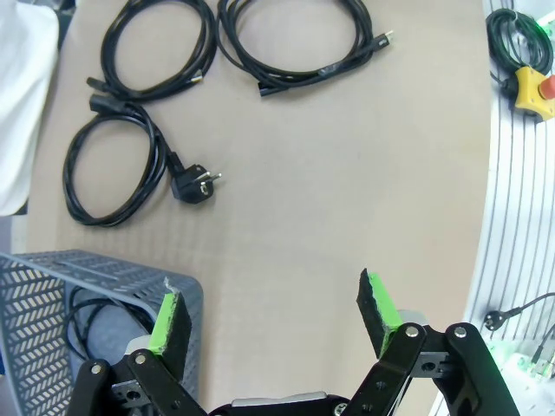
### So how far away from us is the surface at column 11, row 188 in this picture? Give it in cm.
approx. 35.1 centimeters

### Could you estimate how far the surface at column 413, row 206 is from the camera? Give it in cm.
approx. 31.3 centimeters

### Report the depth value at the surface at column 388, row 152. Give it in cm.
approx. 31.5 centimeters

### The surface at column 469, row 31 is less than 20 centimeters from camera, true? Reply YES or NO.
NO

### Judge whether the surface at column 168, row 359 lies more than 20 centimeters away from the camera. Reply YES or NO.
NO

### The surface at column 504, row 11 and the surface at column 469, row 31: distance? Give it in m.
approx. 0.239 meters

